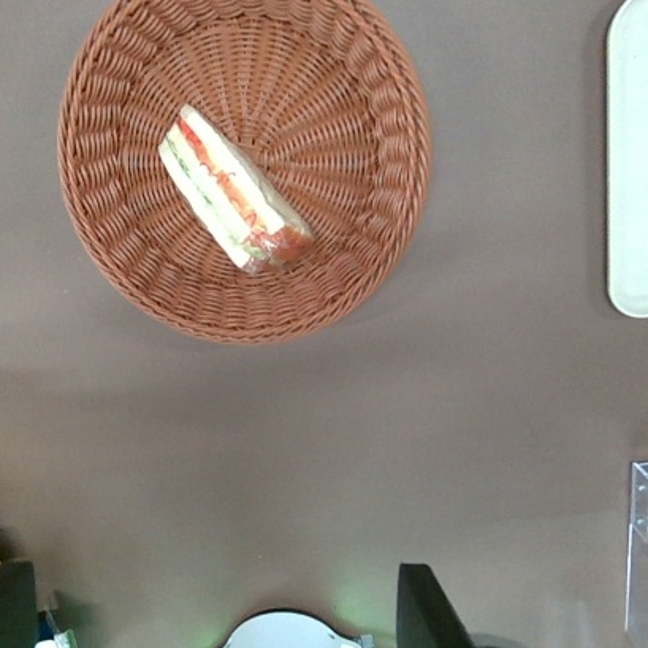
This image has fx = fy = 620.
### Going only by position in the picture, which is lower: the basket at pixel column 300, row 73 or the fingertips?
the fingertips

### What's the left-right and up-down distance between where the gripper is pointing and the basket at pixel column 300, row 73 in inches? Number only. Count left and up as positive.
-1.6, +9.3

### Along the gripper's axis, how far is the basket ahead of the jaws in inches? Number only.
14.6

